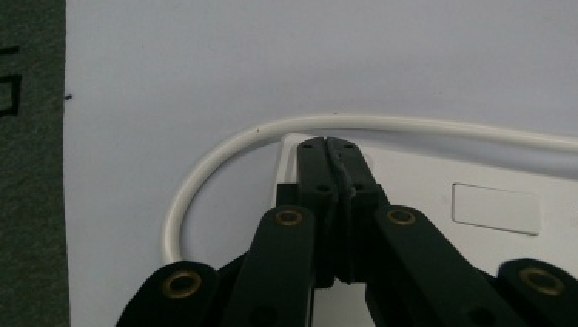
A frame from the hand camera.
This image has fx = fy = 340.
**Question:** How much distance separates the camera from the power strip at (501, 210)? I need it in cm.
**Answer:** 11 cm

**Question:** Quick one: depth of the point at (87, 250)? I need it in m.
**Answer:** 0.14 m

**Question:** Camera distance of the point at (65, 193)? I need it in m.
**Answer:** 0.14 m

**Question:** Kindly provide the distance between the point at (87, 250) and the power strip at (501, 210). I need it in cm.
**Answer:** 16 cm

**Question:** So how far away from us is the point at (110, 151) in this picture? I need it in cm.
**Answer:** 15 cm

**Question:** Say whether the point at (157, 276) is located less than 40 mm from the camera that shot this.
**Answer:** no

